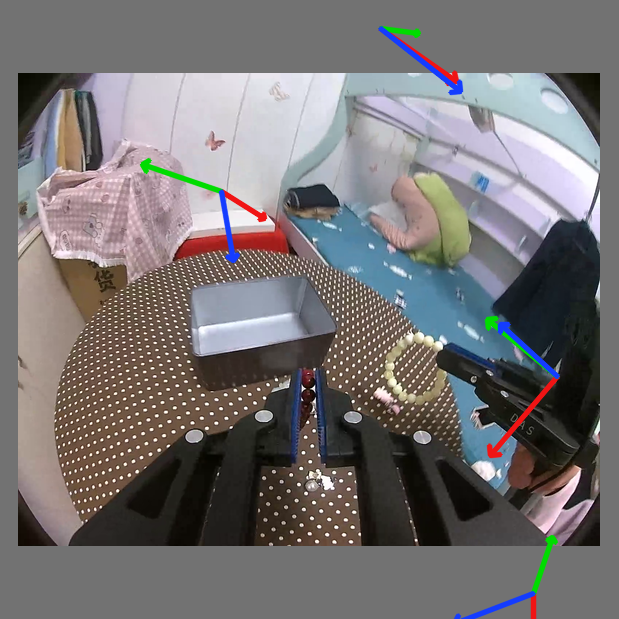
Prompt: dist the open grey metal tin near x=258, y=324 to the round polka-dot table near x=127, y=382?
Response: About 0.188 m.

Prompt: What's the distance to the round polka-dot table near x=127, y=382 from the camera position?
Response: About 0.189 m.

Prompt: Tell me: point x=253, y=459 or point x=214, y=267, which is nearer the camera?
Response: Point x=253, y=459.

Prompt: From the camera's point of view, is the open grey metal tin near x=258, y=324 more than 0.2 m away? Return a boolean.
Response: True

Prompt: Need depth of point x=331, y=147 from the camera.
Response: About 1.264 m.

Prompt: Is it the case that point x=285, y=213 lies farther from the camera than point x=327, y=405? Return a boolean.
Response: True

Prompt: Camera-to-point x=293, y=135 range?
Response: About 1.137 m.

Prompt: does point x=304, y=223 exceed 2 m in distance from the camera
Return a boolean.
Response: False

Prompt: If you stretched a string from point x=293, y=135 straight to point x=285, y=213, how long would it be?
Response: About 0.581 m.

